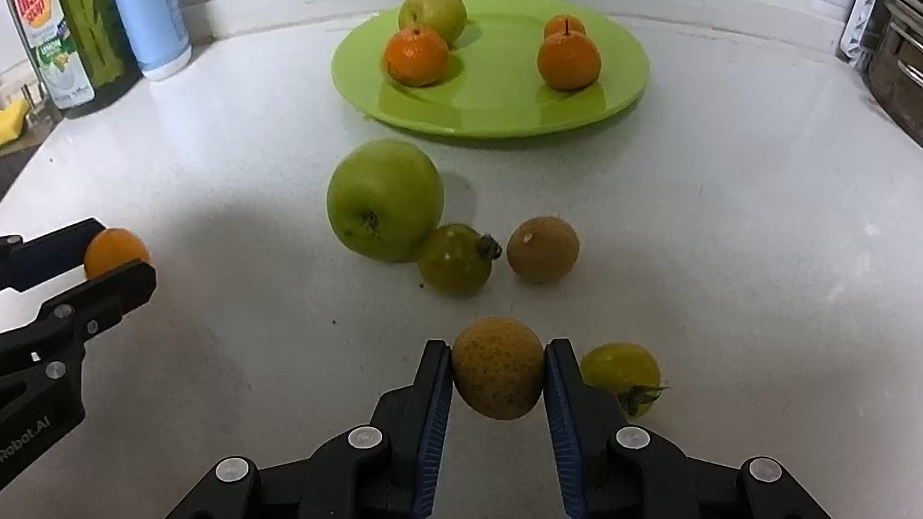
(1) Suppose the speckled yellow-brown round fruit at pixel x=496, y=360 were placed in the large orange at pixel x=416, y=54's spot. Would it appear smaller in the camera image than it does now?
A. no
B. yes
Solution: B
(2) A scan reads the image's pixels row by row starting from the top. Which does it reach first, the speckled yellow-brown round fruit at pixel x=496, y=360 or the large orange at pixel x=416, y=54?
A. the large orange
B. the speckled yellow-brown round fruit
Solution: A
